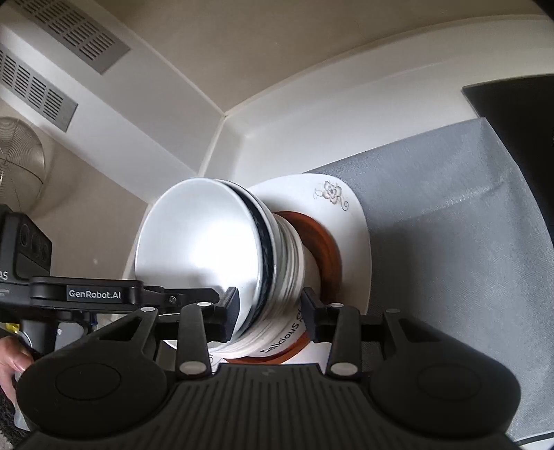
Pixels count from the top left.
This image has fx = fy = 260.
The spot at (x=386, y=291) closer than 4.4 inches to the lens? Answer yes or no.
no
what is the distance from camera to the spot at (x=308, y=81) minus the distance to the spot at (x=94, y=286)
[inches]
7.8 inches
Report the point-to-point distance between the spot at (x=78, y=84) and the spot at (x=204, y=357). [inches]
13.4 inches
